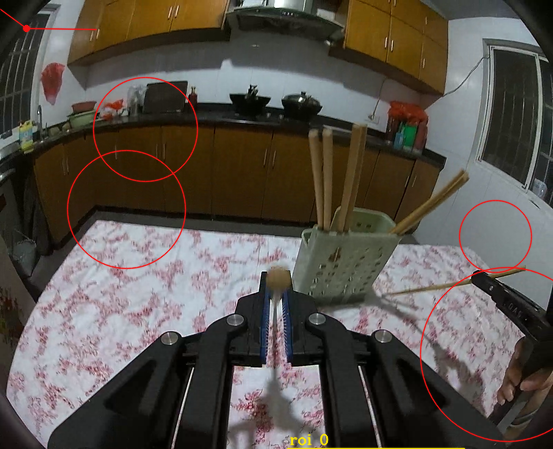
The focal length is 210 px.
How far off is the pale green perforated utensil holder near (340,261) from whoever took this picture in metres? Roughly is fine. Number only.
0.3
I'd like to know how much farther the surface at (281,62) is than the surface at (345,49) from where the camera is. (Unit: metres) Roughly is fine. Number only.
0.3
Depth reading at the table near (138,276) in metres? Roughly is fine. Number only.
0.3
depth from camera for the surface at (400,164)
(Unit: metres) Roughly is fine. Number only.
1.5
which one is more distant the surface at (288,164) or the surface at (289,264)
surface at (288,164)
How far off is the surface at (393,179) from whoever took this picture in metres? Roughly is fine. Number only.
1.5
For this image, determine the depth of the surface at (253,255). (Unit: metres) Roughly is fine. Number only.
0.4
